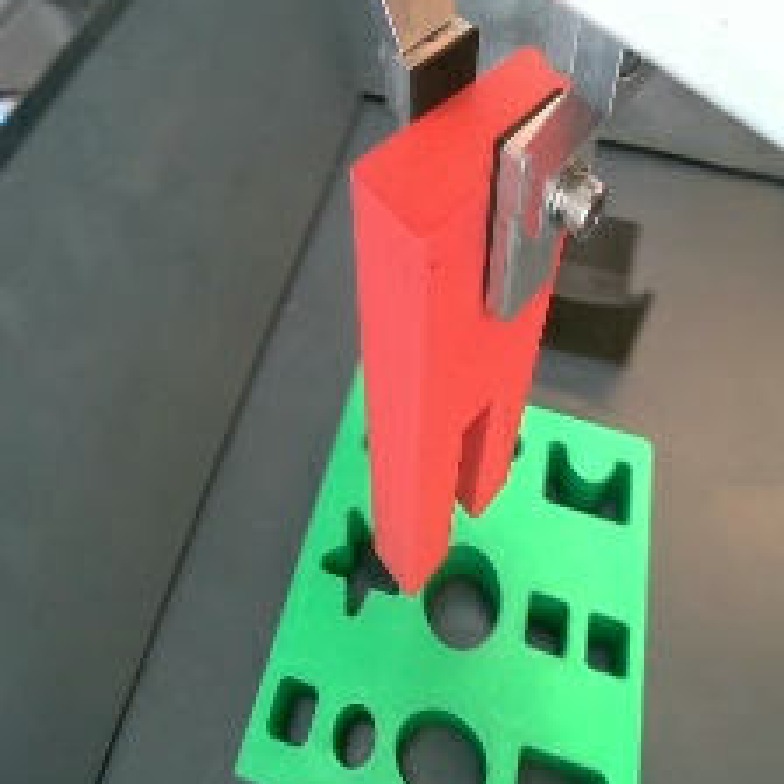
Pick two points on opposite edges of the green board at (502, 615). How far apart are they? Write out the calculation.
True size ≈ 23.2 cm
Edge pixels: (292, 582), (645, 638)
Size in the image = √((645 - 292)² + (638 - 582)²) = 357 px
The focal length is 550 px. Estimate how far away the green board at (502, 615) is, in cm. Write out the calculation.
Depth = focal length · true size / size in the image = 550 · 23.2 / 357 = 35.7 cm
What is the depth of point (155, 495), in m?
0.413
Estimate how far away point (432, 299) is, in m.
0.127
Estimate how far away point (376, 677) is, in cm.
34.1
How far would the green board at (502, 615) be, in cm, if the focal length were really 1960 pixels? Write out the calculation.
Depth = focal length · true size / size in the image = 1960 · 23.2 / 357 = 127.4 cm
